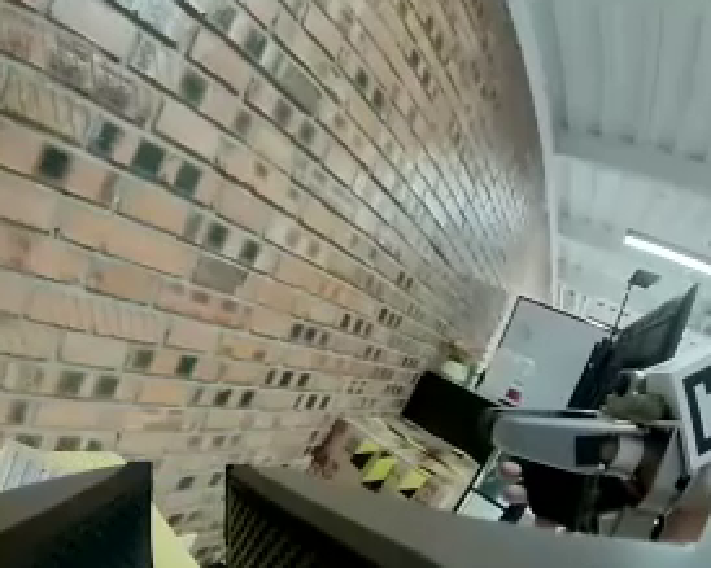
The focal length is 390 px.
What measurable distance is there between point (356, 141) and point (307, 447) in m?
0.884

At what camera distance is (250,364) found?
800 mm

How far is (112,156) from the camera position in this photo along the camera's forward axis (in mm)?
417

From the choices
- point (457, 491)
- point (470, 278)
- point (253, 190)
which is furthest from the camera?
point (470, 278)

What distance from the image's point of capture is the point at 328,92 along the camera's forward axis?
2.373 feet

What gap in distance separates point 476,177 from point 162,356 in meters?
1.338

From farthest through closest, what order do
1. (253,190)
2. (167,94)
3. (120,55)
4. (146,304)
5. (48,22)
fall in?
1. (253,190)
2. (146,304)
3. (167,94)
4. (120,55)
5. (48,22)

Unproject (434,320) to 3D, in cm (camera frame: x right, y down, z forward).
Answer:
(31.9, 14.4, 167.9)

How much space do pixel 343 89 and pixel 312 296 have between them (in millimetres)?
443

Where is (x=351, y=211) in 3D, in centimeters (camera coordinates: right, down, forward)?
(-0.5, -16.3, 91.3)

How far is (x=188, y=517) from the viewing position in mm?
827

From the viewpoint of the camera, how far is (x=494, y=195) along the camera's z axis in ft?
5.991

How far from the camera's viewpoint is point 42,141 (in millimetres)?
333

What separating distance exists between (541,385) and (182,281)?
2.759 m

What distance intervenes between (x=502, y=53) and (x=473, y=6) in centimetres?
36.2

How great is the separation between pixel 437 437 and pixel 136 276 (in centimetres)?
156.0

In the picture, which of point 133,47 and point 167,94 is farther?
point 167,94

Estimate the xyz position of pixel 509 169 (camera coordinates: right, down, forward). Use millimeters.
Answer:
(743, -520, 1932)

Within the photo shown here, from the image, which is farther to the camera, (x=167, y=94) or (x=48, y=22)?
(x=167, y=94)

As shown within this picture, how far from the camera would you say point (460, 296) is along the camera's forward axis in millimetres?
1881

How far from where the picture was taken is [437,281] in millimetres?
1540

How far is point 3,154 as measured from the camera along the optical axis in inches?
11.74

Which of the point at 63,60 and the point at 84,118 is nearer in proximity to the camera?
the point at 63,60
